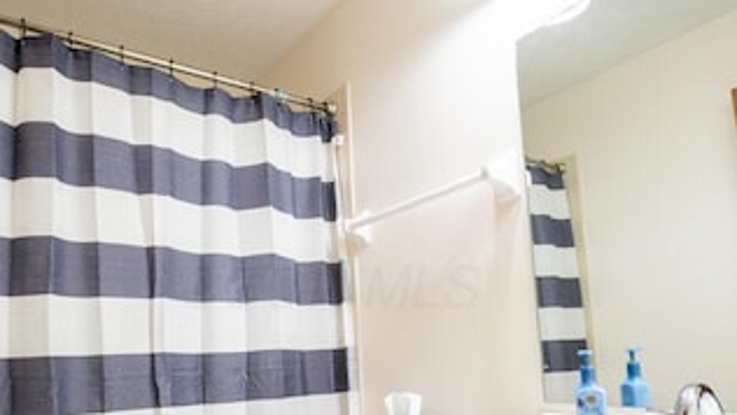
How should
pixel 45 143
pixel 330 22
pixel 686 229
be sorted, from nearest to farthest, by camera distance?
pixel 686 229
pixel 45 143
pixel 330 22

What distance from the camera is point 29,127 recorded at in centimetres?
125

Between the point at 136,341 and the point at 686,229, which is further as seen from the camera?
the point at 136,341

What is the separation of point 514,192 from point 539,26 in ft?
1.28

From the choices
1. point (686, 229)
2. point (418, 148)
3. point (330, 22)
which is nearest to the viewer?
point (686, 229)

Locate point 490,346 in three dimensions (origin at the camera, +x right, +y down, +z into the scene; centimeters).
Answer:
(30, 36, 126)

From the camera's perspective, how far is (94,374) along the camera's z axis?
3.82ft

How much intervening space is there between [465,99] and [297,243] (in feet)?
2.25

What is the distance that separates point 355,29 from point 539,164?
89cm

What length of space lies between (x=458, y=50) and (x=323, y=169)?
601mm

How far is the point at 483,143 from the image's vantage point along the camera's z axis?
1373mm

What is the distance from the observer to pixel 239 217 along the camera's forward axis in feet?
5.20

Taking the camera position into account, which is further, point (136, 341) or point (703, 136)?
point (136, 341)

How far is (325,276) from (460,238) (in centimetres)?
53

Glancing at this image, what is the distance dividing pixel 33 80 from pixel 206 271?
661mm

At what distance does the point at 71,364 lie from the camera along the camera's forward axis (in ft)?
3.73

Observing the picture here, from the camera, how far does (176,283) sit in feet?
4.50

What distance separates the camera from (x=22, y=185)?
3.96ft

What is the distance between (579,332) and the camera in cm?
112

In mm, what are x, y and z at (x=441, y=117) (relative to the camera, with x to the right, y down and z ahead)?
(196, -234, 1493)

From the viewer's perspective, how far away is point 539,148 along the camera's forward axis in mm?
1273

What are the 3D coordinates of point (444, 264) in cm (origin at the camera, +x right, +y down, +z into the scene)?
(20, 17, 141)

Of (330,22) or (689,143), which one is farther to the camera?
(330,22)
